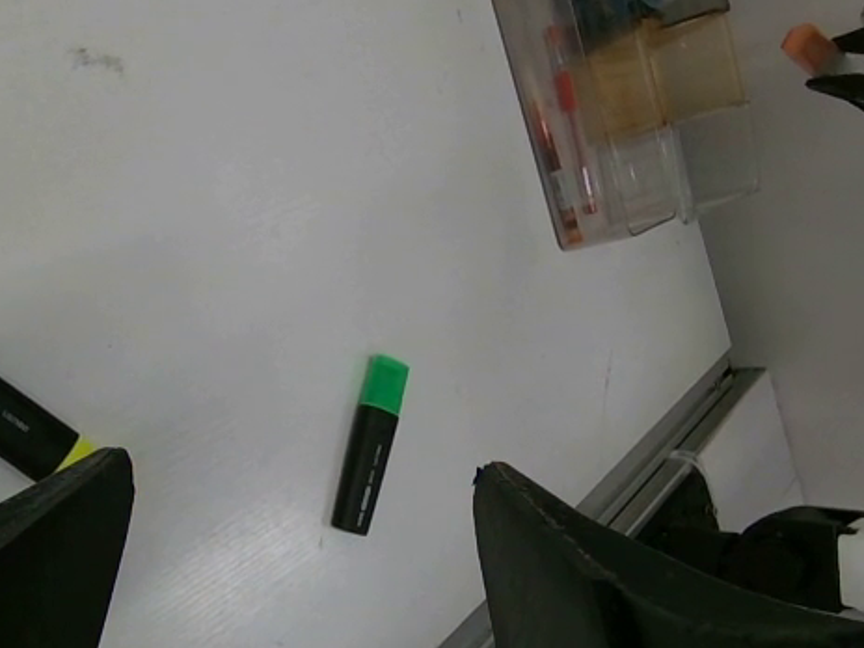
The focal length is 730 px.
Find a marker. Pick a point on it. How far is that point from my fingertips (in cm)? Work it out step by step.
Where the fingertips would meet: at (298, 472), depth: about 14.9 cm
Marker: at (375, 421), depth: about 42.4 cm
Forward = object depth - fingertip depth = 42.4 - 14.9 = 27.5 cm
Right of the fingertips: about 3.3 cm
Down from the fingertips: about 0.2 cm
Distance = sqrt(forward^2 + right^2 + down^2) = sqrt(27.5^2 + 3.3^2 + 0.2^2) = 27.7 cm
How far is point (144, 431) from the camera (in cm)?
35.2
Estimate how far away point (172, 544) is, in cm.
35.7
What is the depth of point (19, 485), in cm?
31.5
